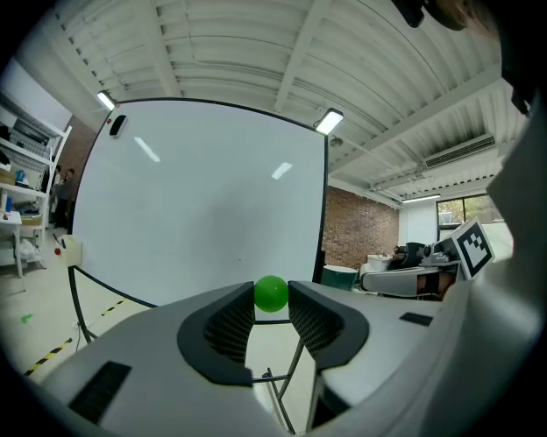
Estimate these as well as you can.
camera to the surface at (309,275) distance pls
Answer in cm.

Roughly 51.2 cm.

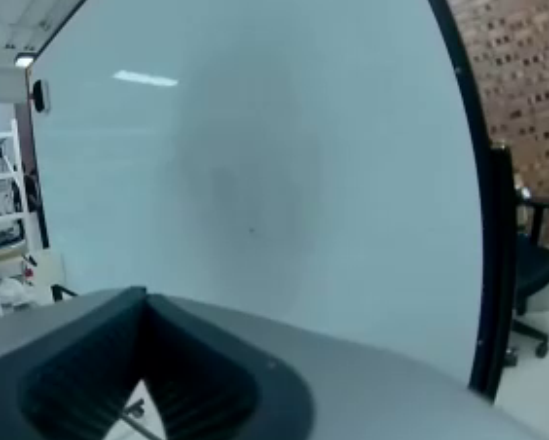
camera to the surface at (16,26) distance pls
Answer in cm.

Roughly 159.2 cm.

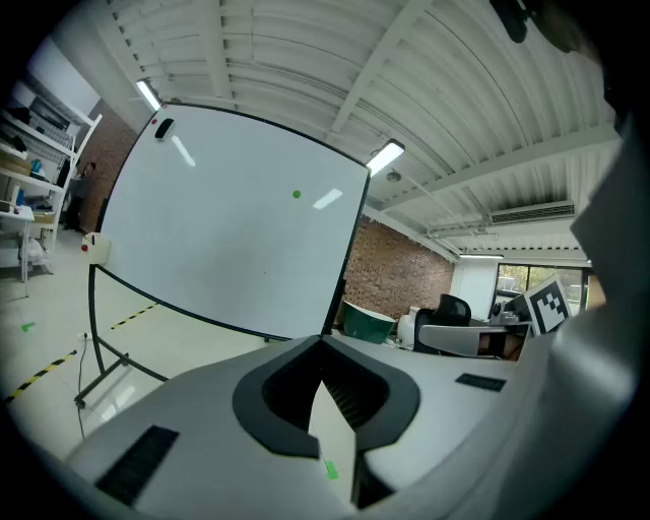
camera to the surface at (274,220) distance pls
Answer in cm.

Roughly 56.9 cm.

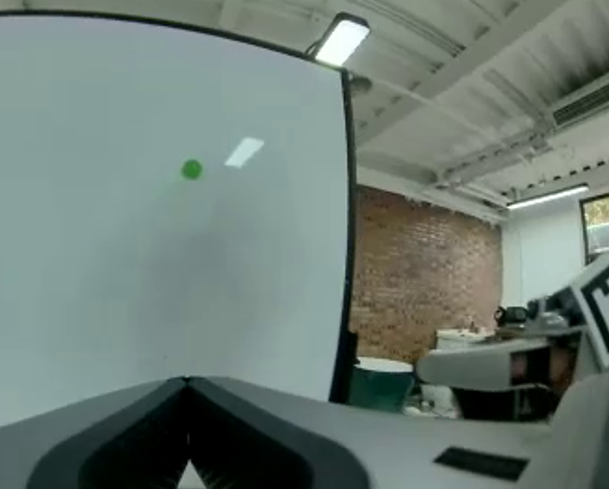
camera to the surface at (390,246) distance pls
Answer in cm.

Roughly 375.0 cm.

